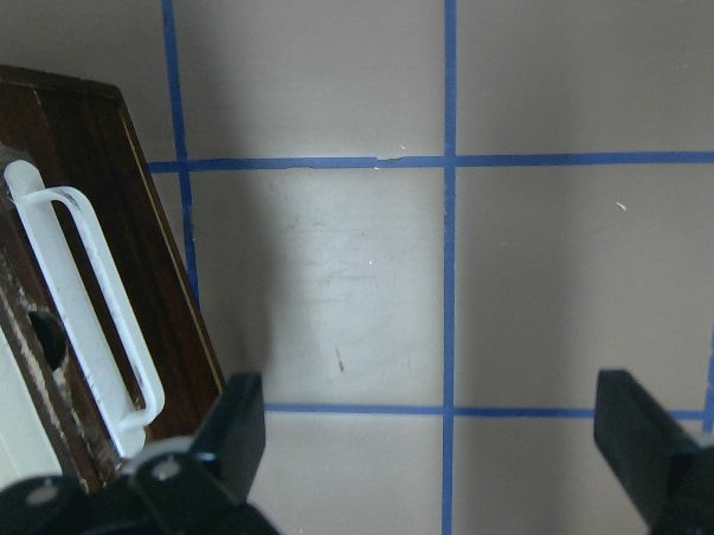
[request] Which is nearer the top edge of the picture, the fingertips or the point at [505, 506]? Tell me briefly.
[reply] The fingertips are closer to the top edge than the point at [505, 506].
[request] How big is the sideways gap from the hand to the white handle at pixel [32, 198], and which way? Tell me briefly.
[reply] Best guess: 23.0cm to the left.
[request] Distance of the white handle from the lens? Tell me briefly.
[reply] About 33.2cm from the camera.
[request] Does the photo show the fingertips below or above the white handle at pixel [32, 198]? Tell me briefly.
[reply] In the photo, the fingertips are below the white handle at pixel [32, 198].
